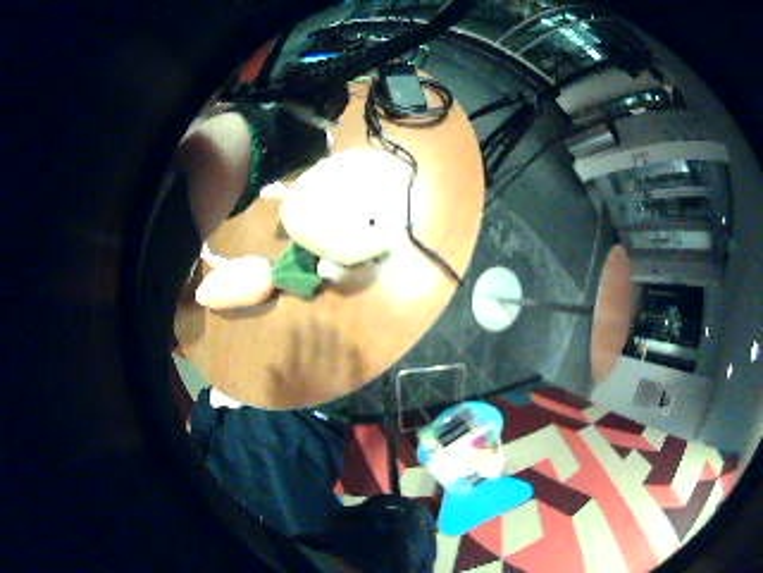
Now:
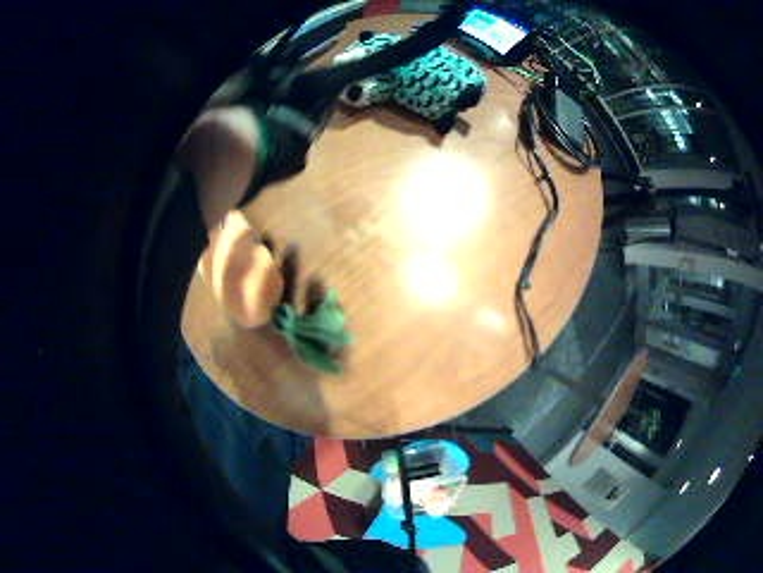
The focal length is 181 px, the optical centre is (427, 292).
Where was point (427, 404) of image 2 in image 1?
[384, 341]
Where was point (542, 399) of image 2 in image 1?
[557, 336]
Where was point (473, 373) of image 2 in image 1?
[406, 305]
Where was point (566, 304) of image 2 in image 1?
[468, 226]
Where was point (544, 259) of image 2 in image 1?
[424, 202]
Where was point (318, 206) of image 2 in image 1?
[263, 240]
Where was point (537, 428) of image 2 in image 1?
[565, 364]
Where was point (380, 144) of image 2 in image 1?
[283, 188]
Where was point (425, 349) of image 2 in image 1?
[359, 298]
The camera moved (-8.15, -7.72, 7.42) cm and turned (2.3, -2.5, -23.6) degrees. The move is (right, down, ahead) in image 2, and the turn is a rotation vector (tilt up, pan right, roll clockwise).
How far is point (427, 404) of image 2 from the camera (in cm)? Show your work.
In image 1: (384, 341)
Lens distortion: too large to triangulate
Estimated depth ≈ 19.3 cm
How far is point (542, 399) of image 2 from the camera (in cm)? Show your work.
In image 1: (557, 336)
Lens distortion: too large to triangulate
Estimated depth ≈ 192.8 cm
